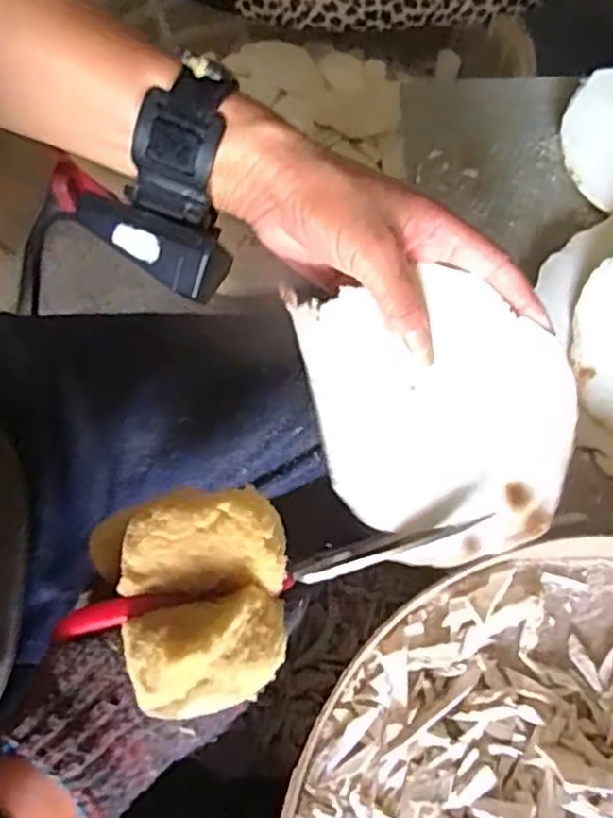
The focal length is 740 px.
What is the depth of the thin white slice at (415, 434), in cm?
34.9
